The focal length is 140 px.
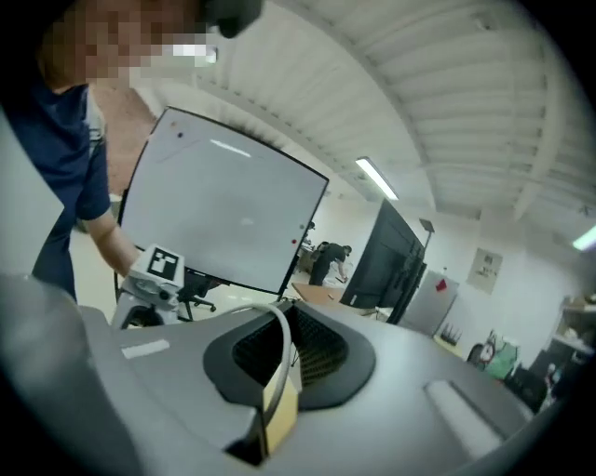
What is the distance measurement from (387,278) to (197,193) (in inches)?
53.70

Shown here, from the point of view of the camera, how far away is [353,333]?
6.1 cm

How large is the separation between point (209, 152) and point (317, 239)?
4.20 m

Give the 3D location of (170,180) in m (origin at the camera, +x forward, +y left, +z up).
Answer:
(0.623, 0.712, 0.306)

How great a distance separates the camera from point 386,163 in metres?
1.98

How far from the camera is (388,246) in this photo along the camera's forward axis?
82.8 cm

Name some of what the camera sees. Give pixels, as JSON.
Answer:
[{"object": "cable", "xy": [285, 338]}]

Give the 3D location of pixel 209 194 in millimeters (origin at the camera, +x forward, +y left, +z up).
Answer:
(717, 485, 224)

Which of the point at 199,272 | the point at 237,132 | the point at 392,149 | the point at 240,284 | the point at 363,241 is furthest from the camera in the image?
the point at 363,241

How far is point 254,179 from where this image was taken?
0.78m

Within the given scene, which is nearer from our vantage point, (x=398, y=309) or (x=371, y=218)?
(x=398, y=309)

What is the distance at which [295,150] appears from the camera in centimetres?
286.2

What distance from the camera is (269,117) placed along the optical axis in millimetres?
1997

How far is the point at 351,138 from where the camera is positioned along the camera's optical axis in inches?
72.23

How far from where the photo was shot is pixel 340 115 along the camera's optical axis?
149.4cm

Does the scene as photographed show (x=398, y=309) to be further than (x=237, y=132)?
Yes

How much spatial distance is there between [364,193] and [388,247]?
2.96 meters

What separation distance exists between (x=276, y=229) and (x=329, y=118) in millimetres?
1874
